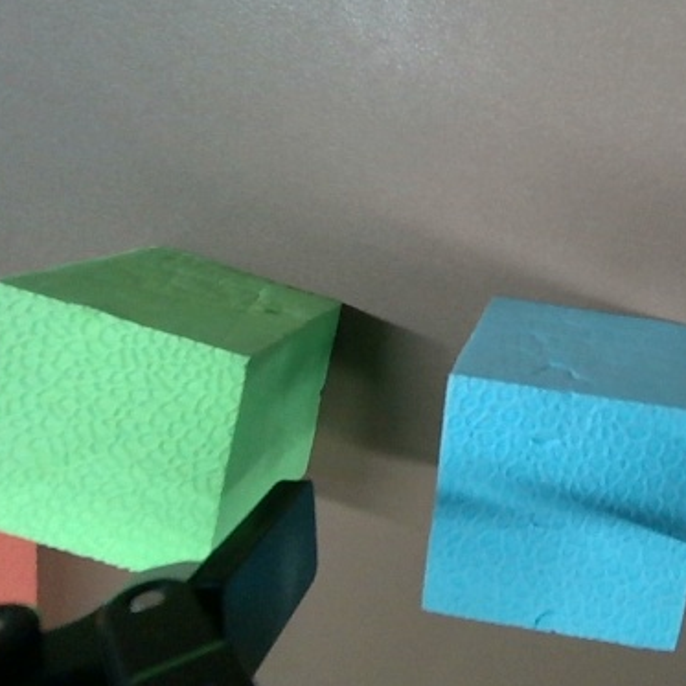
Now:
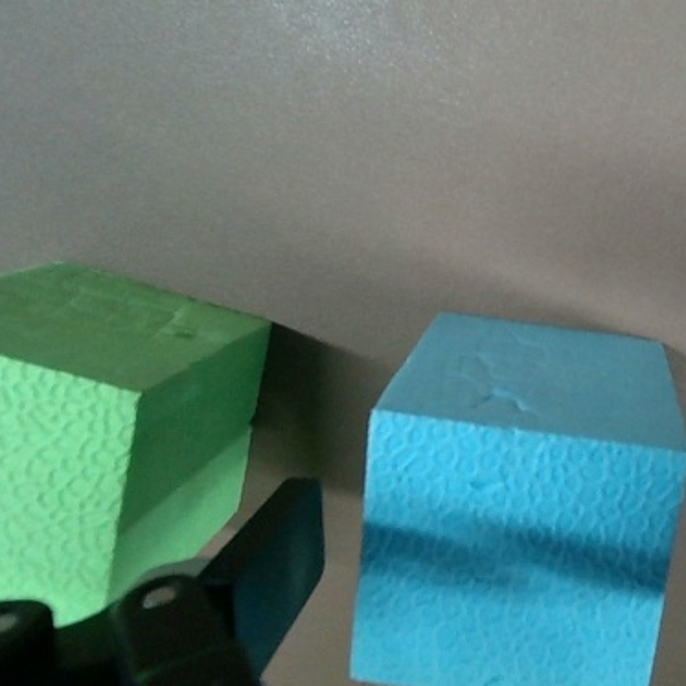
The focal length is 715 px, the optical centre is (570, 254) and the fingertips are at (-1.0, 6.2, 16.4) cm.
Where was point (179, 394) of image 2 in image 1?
[275, 360]
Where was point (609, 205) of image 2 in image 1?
[648, 202]
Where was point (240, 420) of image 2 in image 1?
[313, 389]
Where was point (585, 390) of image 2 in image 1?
[629, 364]
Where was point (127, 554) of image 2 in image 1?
[230, 498]
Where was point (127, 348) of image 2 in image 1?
[229, 320]
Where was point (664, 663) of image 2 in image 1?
out of view
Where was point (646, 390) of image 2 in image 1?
[682, 366]
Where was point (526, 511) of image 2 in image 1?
[580, 464]
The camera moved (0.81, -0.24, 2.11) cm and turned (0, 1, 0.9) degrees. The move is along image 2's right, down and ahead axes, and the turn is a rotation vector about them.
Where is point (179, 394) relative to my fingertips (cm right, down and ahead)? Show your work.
Same point in image 1: (275, 360)
Lens distortion: small
Corrected for the turn = (275, 360) rotated by (0, -1, -0.9) degrees = (262, 366)
Shift in x = 262 - 179 = 83 px
Pixels from centre = 262 - 570 = -308 px
Depth = (focal length · move right - pixels from centre · move ahead) / shift = (715 · 0.81 - (-308) · 2.11) / 83 = (579.15 - (-649.88)) / 83 = 1229.03 / 83 = 14.8 cm
Right of the camera = (x - centre x) · depth / focal length = (179 - 570) · 14.8 / 715 = -8.1 cm
Down from the camera = (y - centre y) · depth / focal length = (394 - 254) · 14.8 / 715 = 2.9 cm
Offset = (right, down, depth) - fingertips = (-8.1, 2.9, 14.8) - (-1.0, 6.2, 16.4) = (-7.1, -3.3, -1.6) cm
Would the fingertips close on that exact spot? no
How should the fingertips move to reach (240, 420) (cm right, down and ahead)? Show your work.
Same point in image 1: (313, 389)
Lens distortion: small
Corrected for the turn = (313, 389) rotated by (0, -1, -0.9) degrees = (301, 394)
Shift in x = 301 - 240 = 61 px
Pixels from centre = 301 - 570 = -269 px
Depth = (focal length · move right - pixels from centre · move ahead) / shift = (715 · 0.81 - (-269) · 2.11) / 61 = (579.15 - (-567.59)) / 61 = 1146.74 / 61 = 18.8 cm
Right of the camera = (x - centre x) · depth / focal length = (240 - 570) · 18.8 / 715 = -8.7 cm
Down from the camera = (y - centre y) · depth / focal length = (420 - 254) · 18.8 / 715 = 4.4 cm
Offset = (right, down, depth) - fingertips = (-8.7, 4.4, 18.8) - (-1.0, 6.2, 16.4) = (-7.7, -1.8, 2.4) cm
Would the fingertips close on that exact spot? no
